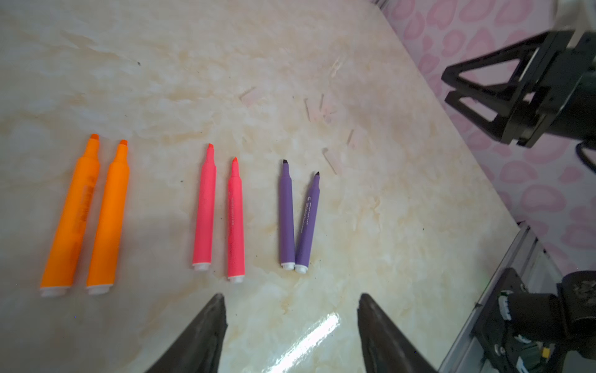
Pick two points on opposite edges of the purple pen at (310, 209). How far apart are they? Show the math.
Actual span ~ 12.3 cm
Edge pixels: (300, 272), (317, 172)
Span in pixels = sqrt((317 - 300)**2 + (272 - 172)**2) = 101 px
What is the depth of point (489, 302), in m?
0.343
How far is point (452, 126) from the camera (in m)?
0.556
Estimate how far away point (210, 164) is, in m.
0.221
